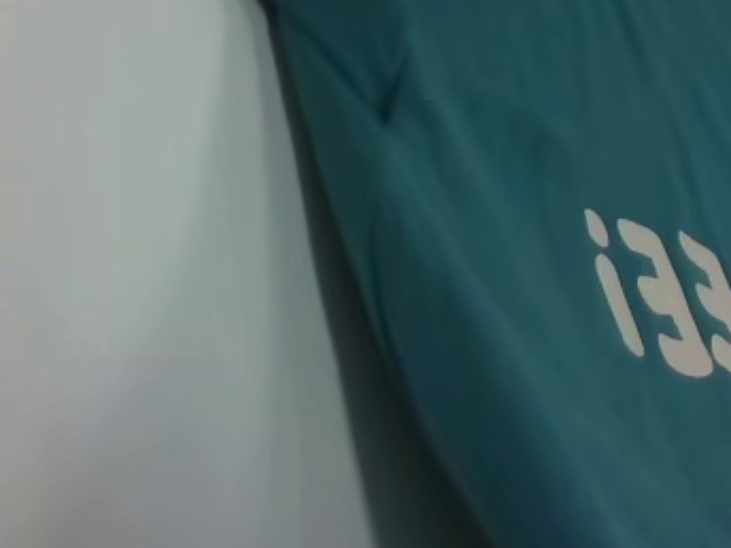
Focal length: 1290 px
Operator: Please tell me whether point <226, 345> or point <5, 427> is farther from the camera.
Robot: Point <226, 345>
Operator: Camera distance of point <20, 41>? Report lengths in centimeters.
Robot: Approximately 24.7 centimeters
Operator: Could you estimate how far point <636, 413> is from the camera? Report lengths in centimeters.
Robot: Approximately 35.2 centimeters
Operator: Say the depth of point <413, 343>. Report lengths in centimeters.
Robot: Approximately 27.0 centimeters
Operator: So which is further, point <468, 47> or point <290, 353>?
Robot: Point <468, 47>
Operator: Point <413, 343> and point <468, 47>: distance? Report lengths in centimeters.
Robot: Approximately 13.4 centimeters
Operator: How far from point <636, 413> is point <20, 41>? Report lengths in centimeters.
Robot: Approximately 19.3 centimeters
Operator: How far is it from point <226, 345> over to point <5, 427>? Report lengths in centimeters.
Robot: Approximately 5.5 centimeters
